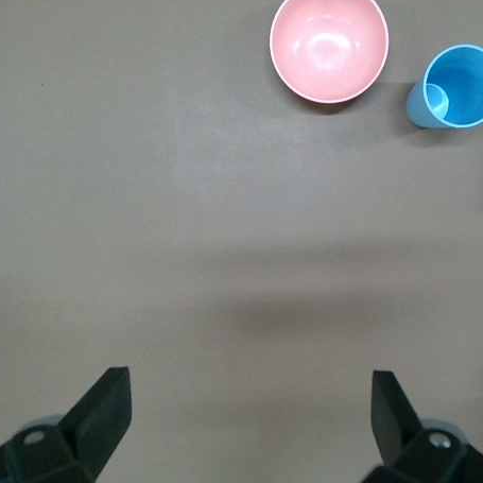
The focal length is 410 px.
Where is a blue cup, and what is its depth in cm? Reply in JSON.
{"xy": [460, 90], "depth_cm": 48.4}
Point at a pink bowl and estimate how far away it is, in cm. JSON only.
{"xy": [329, 29], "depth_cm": 49.6}
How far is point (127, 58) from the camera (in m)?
0.516
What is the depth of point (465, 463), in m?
0.098
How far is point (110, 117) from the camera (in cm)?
52.4
